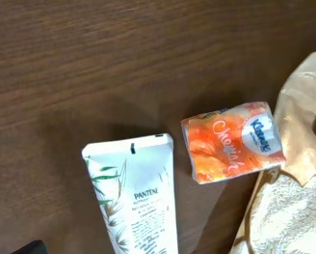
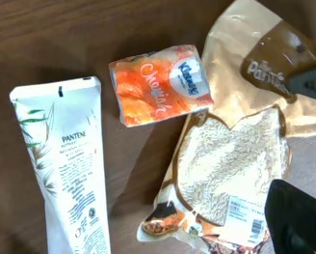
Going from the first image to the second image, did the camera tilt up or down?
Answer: down
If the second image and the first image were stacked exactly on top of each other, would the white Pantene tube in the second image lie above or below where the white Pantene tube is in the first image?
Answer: above
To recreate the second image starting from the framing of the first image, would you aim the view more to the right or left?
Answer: right
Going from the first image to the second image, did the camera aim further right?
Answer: yes
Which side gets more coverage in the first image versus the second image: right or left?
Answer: left
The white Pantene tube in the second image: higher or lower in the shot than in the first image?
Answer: higher
